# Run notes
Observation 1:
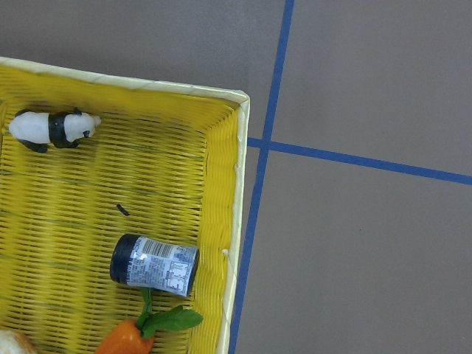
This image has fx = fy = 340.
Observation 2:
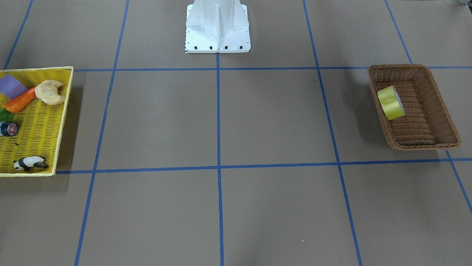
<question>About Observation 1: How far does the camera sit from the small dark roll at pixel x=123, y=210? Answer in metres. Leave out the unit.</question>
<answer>0.364</answer>
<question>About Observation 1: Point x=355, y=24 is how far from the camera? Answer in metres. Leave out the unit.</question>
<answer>0.392</answer>
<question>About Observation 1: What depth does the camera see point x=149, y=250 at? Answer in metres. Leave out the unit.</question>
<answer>0.326</answer>
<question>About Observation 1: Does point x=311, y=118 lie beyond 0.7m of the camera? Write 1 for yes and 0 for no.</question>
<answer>0</answer>
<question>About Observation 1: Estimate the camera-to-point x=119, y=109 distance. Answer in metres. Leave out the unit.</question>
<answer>0.350</answer>
